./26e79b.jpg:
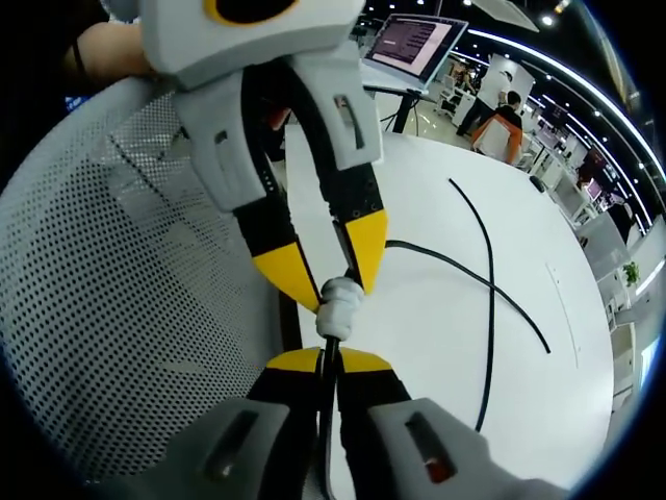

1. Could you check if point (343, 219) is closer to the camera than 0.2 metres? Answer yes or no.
Yes.
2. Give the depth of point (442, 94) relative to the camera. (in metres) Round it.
3.35 metres.
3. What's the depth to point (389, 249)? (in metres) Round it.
0.28 metres.
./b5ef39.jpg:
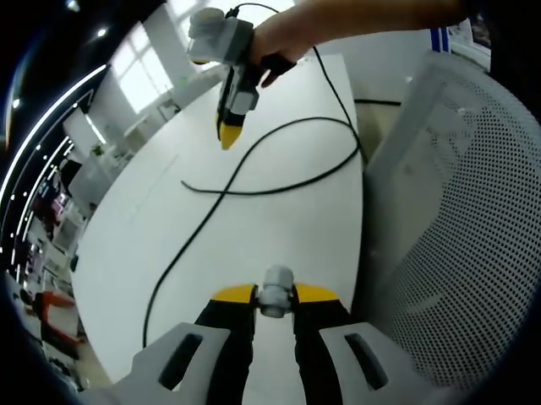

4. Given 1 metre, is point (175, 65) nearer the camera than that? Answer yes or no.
No.
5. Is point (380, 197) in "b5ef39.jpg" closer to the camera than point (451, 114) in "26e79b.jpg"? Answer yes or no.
Yes.
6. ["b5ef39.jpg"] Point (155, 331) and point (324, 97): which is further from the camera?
Point (324, 97).
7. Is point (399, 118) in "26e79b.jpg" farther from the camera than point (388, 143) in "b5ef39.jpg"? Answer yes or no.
Yes.
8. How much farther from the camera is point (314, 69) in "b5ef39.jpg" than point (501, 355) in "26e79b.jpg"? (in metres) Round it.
0.63 metres.
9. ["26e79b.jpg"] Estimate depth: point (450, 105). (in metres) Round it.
3.34 metres.
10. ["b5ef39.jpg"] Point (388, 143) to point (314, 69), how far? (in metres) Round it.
0.97 metres.
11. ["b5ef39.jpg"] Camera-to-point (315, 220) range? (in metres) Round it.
0.25 metres.
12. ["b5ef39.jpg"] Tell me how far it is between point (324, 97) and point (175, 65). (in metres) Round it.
3.07 metres.
